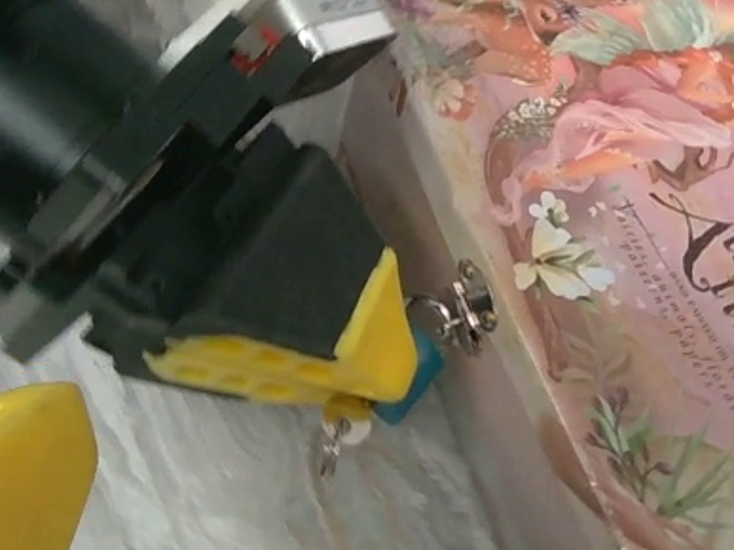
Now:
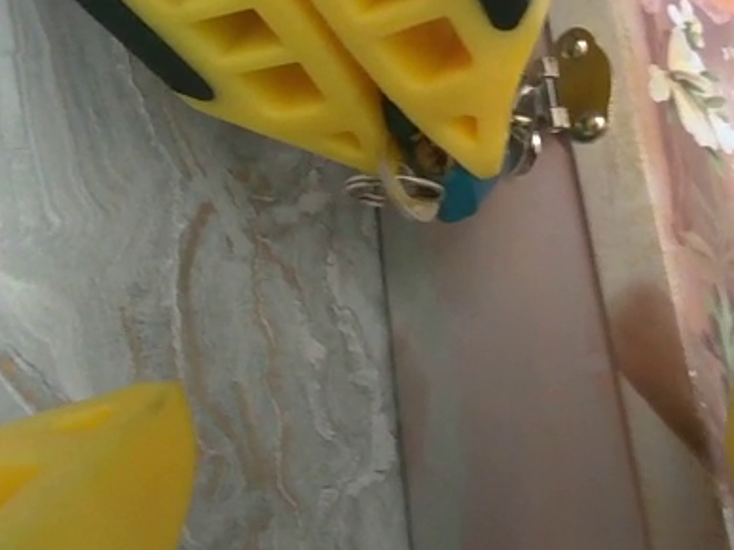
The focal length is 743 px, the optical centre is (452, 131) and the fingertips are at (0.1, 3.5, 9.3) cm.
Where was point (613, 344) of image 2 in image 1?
[547, 456]
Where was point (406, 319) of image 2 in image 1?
[473, 457]
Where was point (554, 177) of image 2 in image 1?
[490, 353]
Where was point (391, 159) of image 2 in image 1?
[357, 402]
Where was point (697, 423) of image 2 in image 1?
[593, 497]
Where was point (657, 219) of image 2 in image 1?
[538, 371]
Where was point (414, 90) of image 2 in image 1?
[325, 381]
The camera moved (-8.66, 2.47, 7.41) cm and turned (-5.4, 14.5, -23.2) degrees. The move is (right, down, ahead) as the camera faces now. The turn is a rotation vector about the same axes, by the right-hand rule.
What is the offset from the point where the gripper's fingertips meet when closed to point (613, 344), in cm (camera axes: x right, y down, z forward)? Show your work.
Same point in image 1: (547, 456)
Lens distortion: small
With the camera's turn undone = (547, 456) rotated by (5.4, -14.5, 23.2) degrees = (243, 356)
Shift in x = 243 - 613 = -370 px
Pixels from centre = 243 - 452 = -209 px
Depth = (focal length * move right - pixels from centre * move ahead) / shift = (743 * (-8.66) - (-209) * 7.41) / (-370) = (-6434.38 - (-1548.69)) / (-370) = -4885.69 / (-370) = 13.2 cm
Right of the camera = (x - centre x) * depth / focal length = (613 - 452) * 13.2 / 743 = 2.9 cm
Down from the camera = (y - centre y) * depth / focal length = (344 - 131) * 13.2 / 743 = 3.8 cm
From the fingertips = (right, down, depth) - fingertips = (2.9, 3.8, 13.2) - (0.1, 3.5, 9.3) = (2.8, 0.3, 3.9) cm
Would closing now pinch that exact spot? no
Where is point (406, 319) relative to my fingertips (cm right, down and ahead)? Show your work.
Same point in image 1: (473, 457)
Lens distortion: small
With the camera's turn undone = (473, 457) rotated by (5.4, -14.5, 23.2) degrees = (170, 335)
Shift in x = 170 - 406 = -236 px
Pixels from centre = 170 - 452 = -282 px
Depth = (focal length * move right - pixels from centre * move ahead) / shift = (743 * (-8.66) - (-282) * 7.41) / (-236) = (-6434.38 - (-2089.62)) / (-236) = -4344.76 / (-236) = 18.4 cm
Right of the camera = (x - centre x) * depth / focal length = (406 - 452) * 18.4 / 743 = -1.1 cm
Down from the camera = (y - centre y) * depth / focal length = (319 - 131) * 18.4 / 743 = 4.7 cm
From the fingertips = (right, down, depth) - fingertips = (-1.1, 4.7, 18.4) - (0.1, 3.5, 9.3) = (-1.2, 1.2, 9.1) cm
Would closing now pinch that exact spot? no
